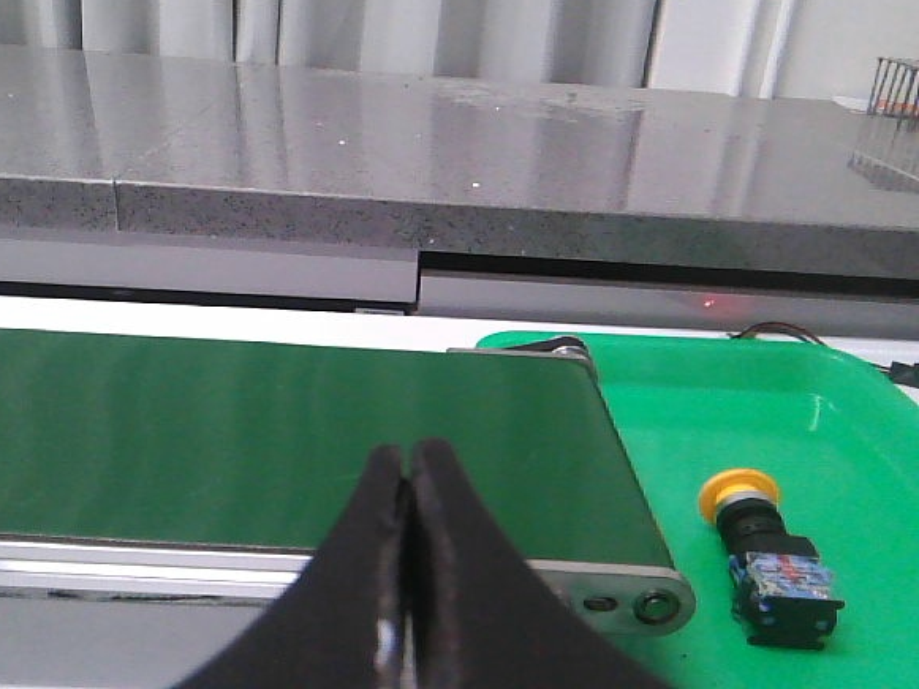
gripper aim correction toward the button: Right: 6.0 in / down: 6.1 in
the green conveyor belt offset from gripper (L/R): Left: 3.2 in
tool tip to the green conveyor belt along axis: 7.6 in
the button along-axis offset from the gripper tips: 7.2 in
